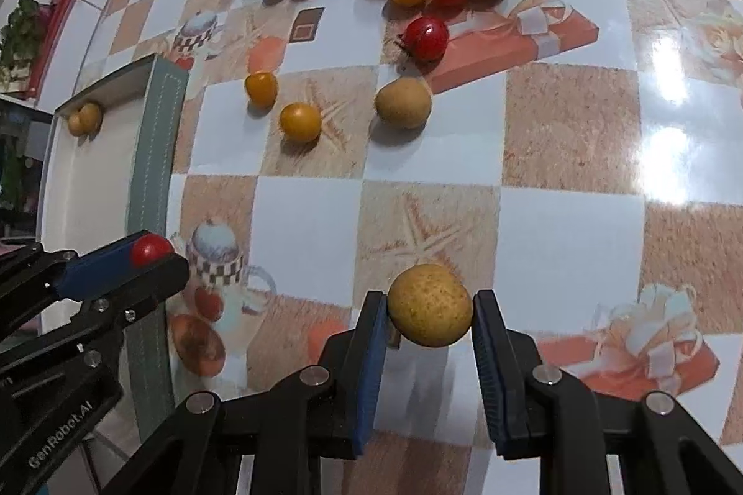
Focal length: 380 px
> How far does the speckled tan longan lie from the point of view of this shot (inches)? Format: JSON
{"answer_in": 4.3}
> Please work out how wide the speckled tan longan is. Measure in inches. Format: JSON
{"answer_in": 1.0}
